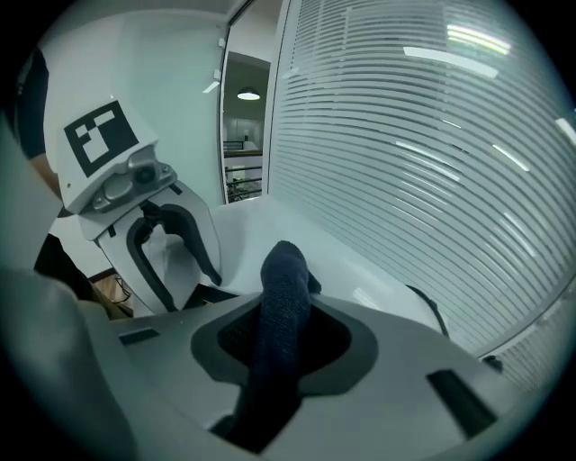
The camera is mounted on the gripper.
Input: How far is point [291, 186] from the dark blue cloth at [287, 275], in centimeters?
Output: 48.2 cm
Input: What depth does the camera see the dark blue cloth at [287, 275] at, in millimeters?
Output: 91 mm
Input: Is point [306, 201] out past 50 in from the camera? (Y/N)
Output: N
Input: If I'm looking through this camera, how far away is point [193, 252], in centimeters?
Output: 14.4 cm
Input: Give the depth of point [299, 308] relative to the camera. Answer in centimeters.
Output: 7.3 cm
